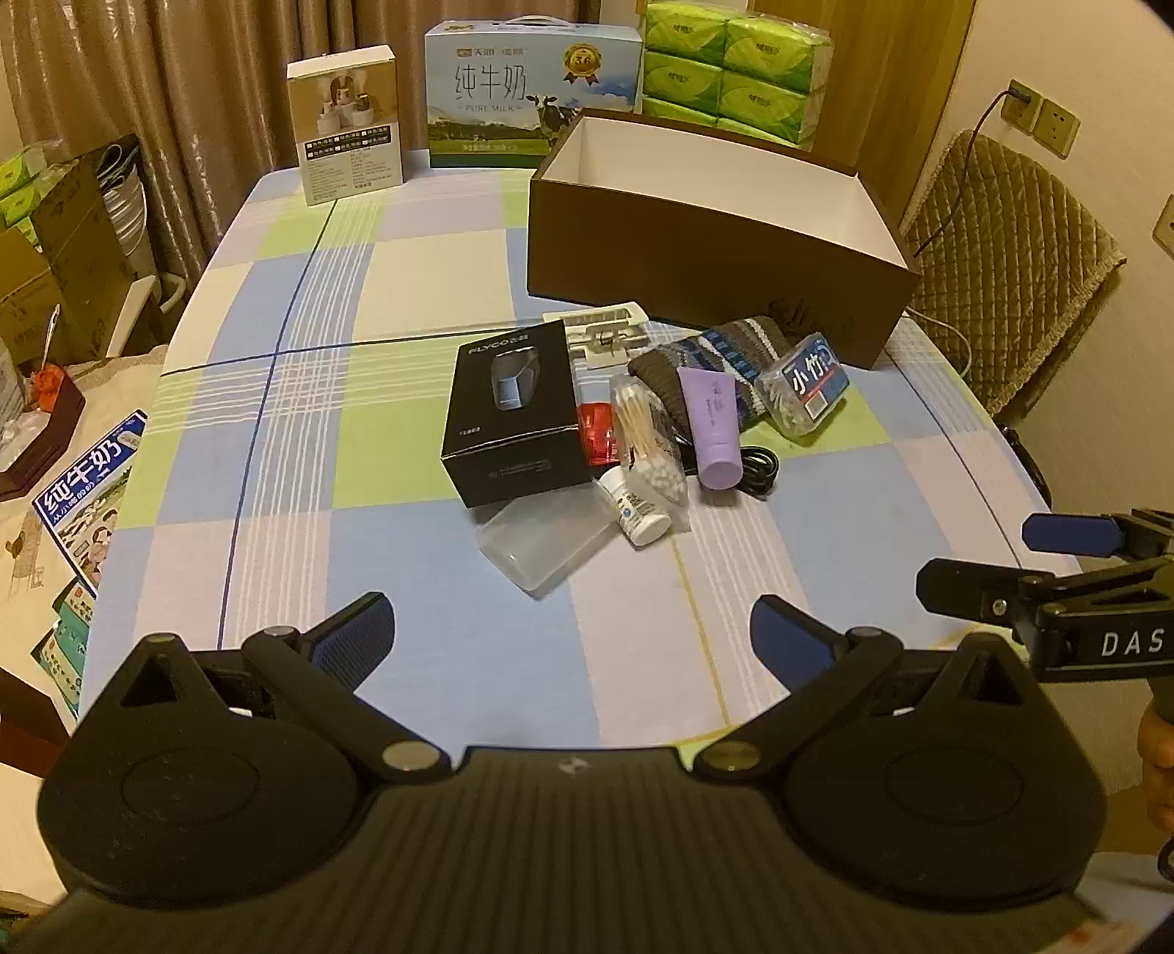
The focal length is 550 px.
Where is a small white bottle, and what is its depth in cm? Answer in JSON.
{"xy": [642, 521], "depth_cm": 32.3}
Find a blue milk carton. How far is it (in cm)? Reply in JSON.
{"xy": [507, 84], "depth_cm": 56.7}
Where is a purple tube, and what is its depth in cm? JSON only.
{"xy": [711, 405], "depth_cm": 36.3}
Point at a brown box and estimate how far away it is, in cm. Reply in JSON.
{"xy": [695, 223], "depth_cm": 39.7}
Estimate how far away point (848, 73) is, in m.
0.685
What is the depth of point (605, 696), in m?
0.280
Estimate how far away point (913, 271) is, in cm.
39.1
